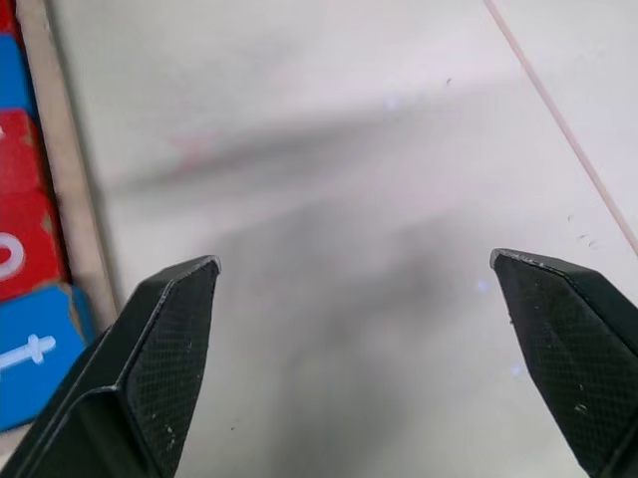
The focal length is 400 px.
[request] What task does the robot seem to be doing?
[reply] Possibly handling coloured blocks; the gripper is open and empty.
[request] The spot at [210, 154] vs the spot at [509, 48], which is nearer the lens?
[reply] Depth-wise, of the spot at [210, 154] and the spot at [509, 48], the nearer is the spot at [210, 154].
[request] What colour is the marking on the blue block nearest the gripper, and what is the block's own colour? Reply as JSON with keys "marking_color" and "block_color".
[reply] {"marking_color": "white", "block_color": "blue"}
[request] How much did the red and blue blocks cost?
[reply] Can't tell from the photo.
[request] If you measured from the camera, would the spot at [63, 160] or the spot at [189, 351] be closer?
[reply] In this photo, of the spot at [63, 160] and the spot at [189, 351], the one closer to the camera is the spot at [189, 351].
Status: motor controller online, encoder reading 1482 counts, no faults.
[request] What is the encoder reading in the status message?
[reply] 1482 counts
